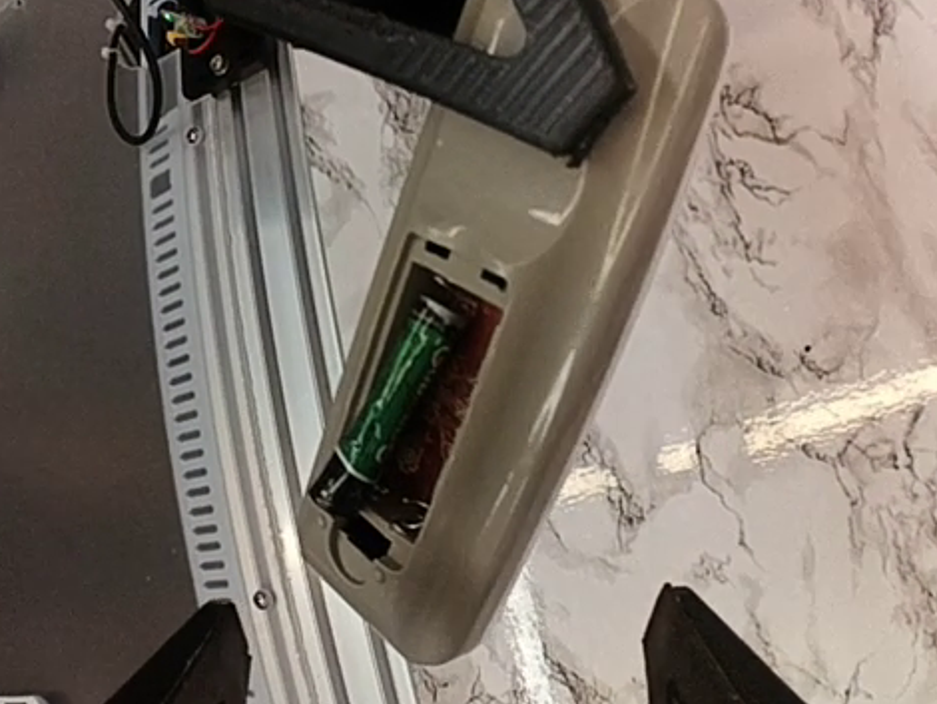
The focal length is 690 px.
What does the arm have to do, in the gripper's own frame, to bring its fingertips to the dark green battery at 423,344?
Left: 0.2 in, up: 1.1 in, forward: 1.5 in

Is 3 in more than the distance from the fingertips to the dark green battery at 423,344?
Yes

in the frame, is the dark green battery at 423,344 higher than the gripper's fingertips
Yes

